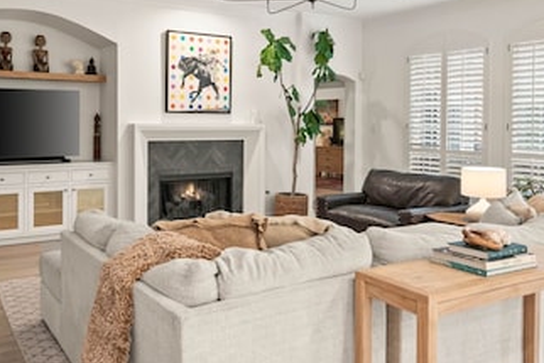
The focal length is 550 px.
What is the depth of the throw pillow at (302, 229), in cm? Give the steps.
Edge pixels: (263, 239), (331, 222)
Actual size ≈ 31.1 cm
Size in pixels = √((331 - 263)² + (239 - 222)²) = 70 px
Distance from the camera = focal length · actual size / size in pixels = 550 · 31.1 / 70 = 244.4 cm
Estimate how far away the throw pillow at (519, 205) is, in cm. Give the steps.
Edge pixels: (508, 193), (533, 217)
Actual size ≈ 21.8 cm
Size in pixels = √((533 - 508)² + (217 - 193)²) = 35 px
Distance from the camera = focal length · actual size / size in pixels = 550 · 21.8 / 35 = 342.6 cm
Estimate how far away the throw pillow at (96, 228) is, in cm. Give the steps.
Edge pixels: (75, 218), (111, 236)
Actual size ≈ 20.6 cm
Size in pixels = √((111 - 75)² + (236 - 218)²) = 40 px
Distance from the camera = focal length · actual size / size in pixels = 550 · 20.6 / 40 = 283.2 cm
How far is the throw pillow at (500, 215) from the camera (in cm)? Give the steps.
Edge pixels: (481, 215), (520, 221)
Actual size ≈ 23.9 cm
Size in pixels = √((520 - 481)² + (221 - 215)²) = 39 px
Distance from the camera = focal length · actual size / size in pixels = 550 · 23.9 / 39 = 337.1 cm
